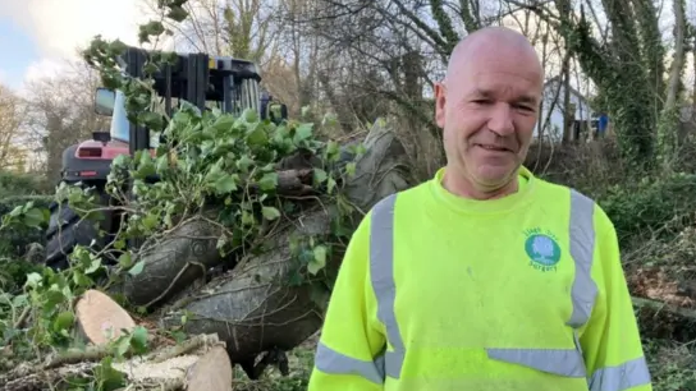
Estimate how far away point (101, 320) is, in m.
3.131
